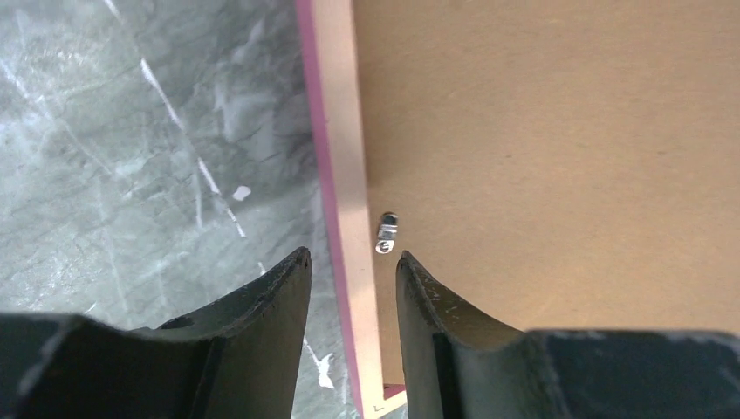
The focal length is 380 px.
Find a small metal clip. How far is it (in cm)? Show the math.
Position in the image: (389, 220)
Edge pixels: (383, 253), (390, 212)
Span in the image = √((390 − 383)² + (253 − 212)²) = 42 px
Actual span ≈ 2.1 cm
Distance from the camera = focal length × actual span / span in the image = 380 × 2.1 / 42 = 19.0 cm
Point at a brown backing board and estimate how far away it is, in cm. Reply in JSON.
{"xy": [551, 106], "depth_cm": 19.9}
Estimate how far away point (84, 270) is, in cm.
14.8
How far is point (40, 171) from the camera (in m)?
0.13
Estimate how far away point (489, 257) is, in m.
0.23
